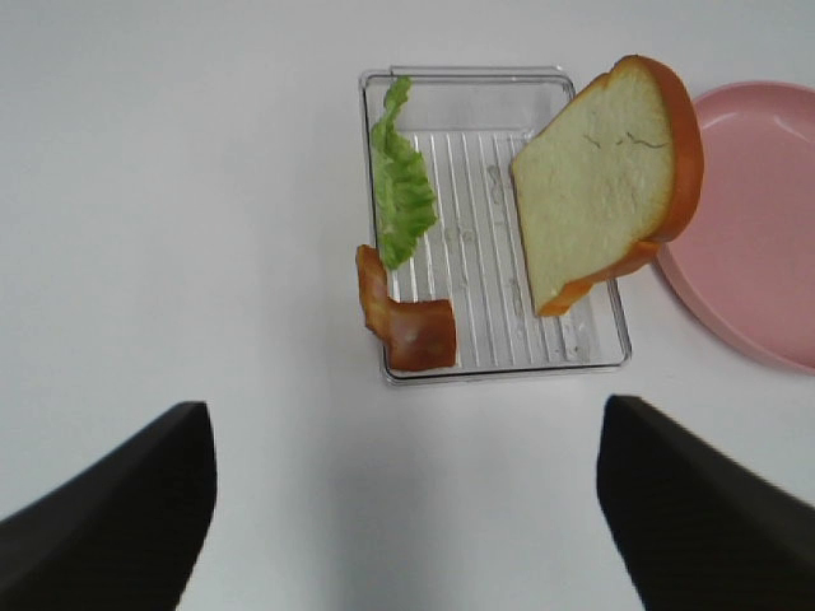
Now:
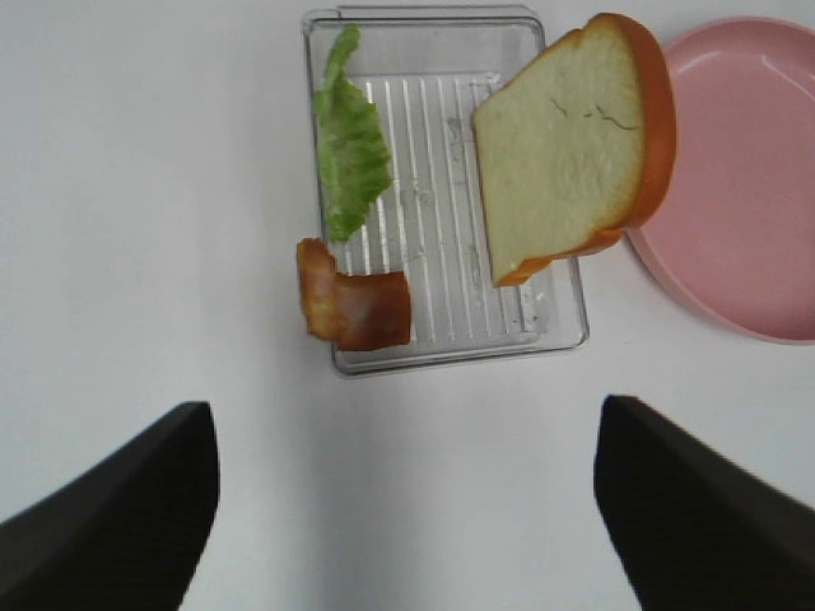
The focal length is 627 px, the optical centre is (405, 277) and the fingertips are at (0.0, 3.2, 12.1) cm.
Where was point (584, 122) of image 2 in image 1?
[617, 149]
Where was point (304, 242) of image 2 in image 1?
[363, 246]
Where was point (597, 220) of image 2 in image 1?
[635, 233]
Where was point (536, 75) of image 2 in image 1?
[569, 117]
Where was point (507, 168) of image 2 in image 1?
[545, 204]
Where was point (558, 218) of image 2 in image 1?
[596, 239]
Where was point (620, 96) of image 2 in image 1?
[649, 120]
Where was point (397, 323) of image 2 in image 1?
[444, 347]
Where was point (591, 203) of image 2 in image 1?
[627, 219]
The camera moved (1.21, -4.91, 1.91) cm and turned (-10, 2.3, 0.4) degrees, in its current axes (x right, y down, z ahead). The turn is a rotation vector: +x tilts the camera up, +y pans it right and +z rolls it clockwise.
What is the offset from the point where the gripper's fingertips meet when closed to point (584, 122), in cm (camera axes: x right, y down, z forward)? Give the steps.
Same point in image 1: (617, 149)
Lens distortion: small
With the camera's turn undone = (617, 149) rotated by (10, -2.3, -0.4) degrees = (598, 31)
Parallax in y = 31 − 122 = -91 px
Pixels from centre = 31 − 277 = -246 px
Depth = (focal length × move down − pixels from centre × move ahead) ÷ parallax = (627 × (-4.91) − (-246) × 1.91) ÷ (-91) = (-3078.57 − (-469.86)) ÷ (-91) = -2608.71 ÷ (-91) = 28.7 cm
Right of the camera = (x − centre x) × depth ÷ focal length = (584 − 405) × 28.7 ÷ 627 = 8.2 cm
Down from the camera = (y − centre y) × depth ÷ focal length = (122 − 277) × 28.7 ÷ 627 = -7.1 cm
Offset = (right, down, depth) − fingertips = (8.2, -7.1, 28.7) − (0.0, 3.2, 12.1) = (8.2, -10.3, 16.6) cm
Would the fingertips close on that exact spot? no
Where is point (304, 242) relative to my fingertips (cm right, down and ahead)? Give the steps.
Same point in image 1: (363, 246)
Lens distortion: small
With the camera's turn undone = (363, 246) rotated by (10, -2.3, -0.4) degrees = (336, 134)
Parallax in y = 134 − 242 = -108 px
Pixels from centre = 134 − 277 = -143 px
Depth = (focal length × move down − pixels from centre × move ahead) ÷ parallax = (627 × (-4.91) − (-143) × 1.91) ÷ (-108) = (-3078.57 − (-273.13)) ÷ (-108) = -2805.44 ÷ (-108) = 26.0 cm
Right of the camera = (x − centre x) × depth ÷ focal length = (304 − 405) × 26.0 ÷ 627 = -4.2 cm
Down from the camera = (y − centre y) × depth ÷ focal length = (242 − 277) × 26.0 ÷ 627 = -1.5 cm
Offset = (right, down, depth) − fingertips = (-4.2, -1.5, 26.0) − (0.0, 3.2, 12.1) = (-4.2, -4.7, 13.9) cm
Would the fingertips close on that exact spot? no
